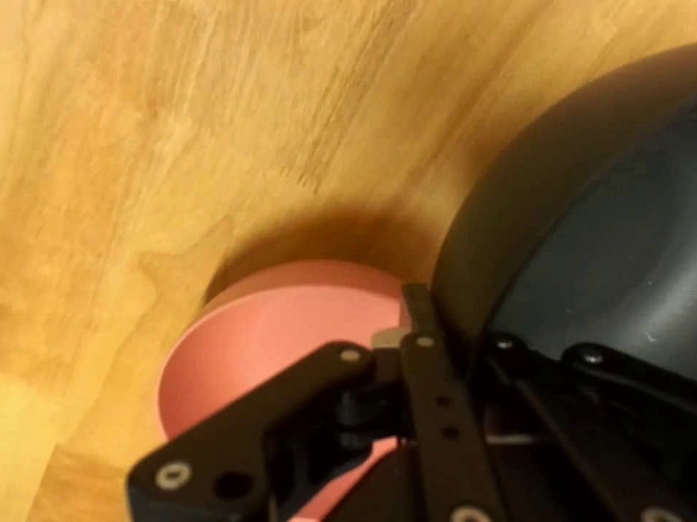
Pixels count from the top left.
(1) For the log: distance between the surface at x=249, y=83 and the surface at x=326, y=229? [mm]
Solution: 86 millimeters
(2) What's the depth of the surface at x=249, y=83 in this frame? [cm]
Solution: 25.4 centimeters
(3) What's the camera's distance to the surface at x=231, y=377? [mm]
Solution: 327 millimeters
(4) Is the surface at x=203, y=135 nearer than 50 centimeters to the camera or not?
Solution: yep
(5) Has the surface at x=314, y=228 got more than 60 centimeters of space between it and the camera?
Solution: nope
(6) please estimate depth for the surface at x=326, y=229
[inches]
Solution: 11.6 inches
